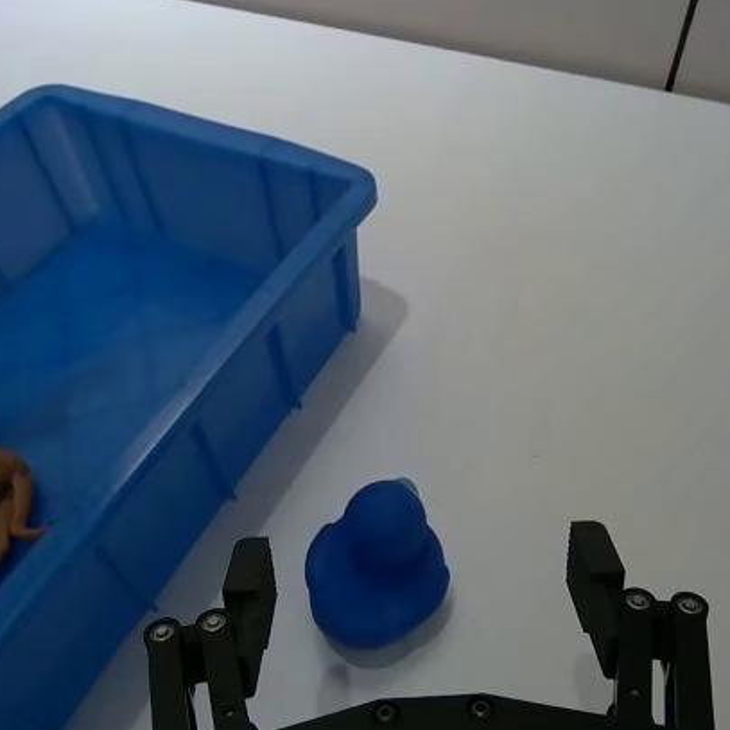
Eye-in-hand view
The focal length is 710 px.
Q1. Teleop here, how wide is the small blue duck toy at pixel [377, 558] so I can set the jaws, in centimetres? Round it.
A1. For the small blue duck toy at pixel [377, 558], the width is 5 centimetres.

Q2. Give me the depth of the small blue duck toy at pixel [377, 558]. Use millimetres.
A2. The estimated depth of the small blue duck toy at pixel [377, 558] from the camera is 218 millimetres.

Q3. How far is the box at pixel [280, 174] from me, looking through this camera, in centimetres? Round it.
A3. The range from the camera to the box at pixel [280, 174] is 30 centimetres.

